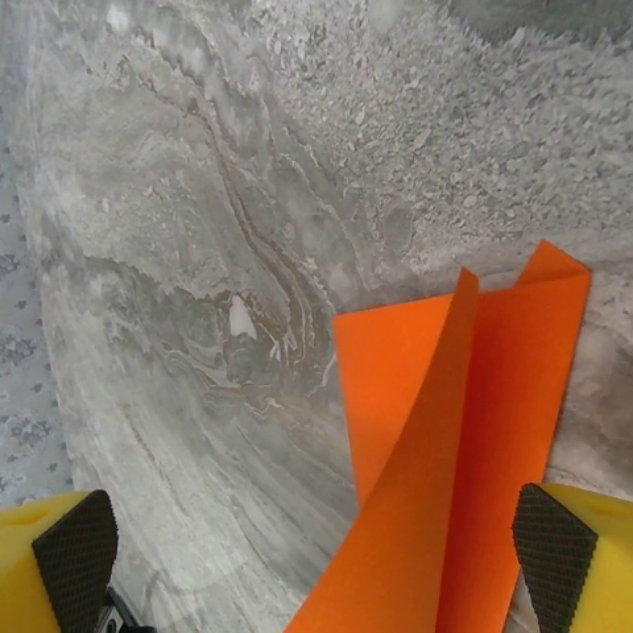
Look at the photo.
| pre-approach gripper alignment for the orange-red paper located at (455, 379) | 2.9 centimeters to the right; 1.6 centimeters up |
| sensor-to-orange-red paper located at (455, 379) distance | 10.4 centimeters |
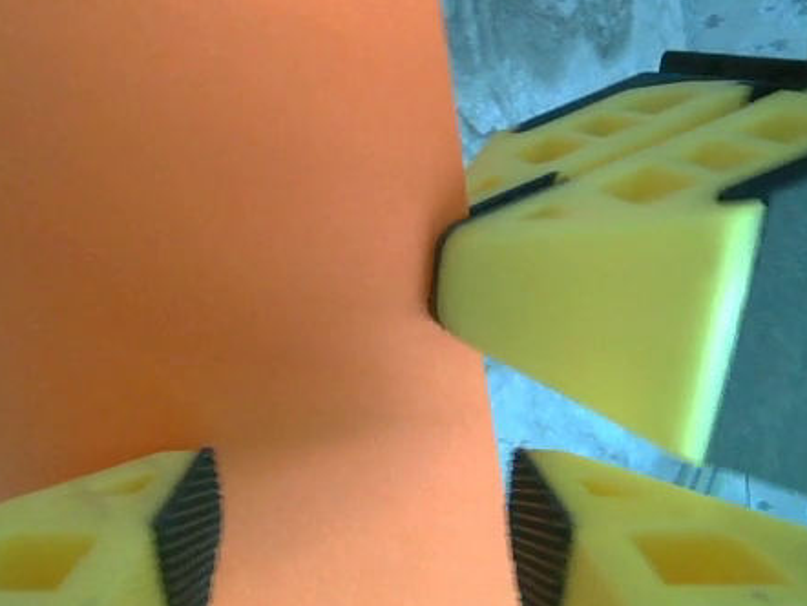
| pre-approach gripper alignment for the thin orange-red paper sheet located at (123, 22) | 2.8 centimeters to the left; 5.7 centimeters up |
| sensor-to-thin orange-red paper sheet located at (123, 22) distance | 8.1 centimeters |
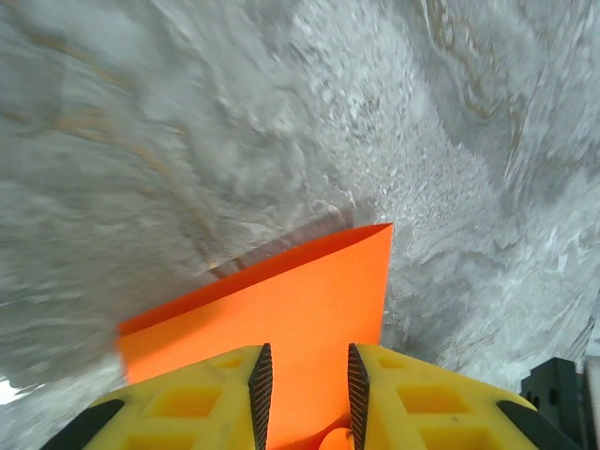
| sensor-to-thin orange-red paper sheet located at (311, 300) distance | 12.9 centimeters |
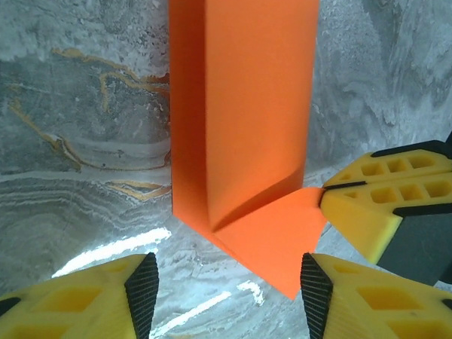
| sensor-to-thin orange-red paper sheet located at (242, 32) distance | 10.7 centimeters |
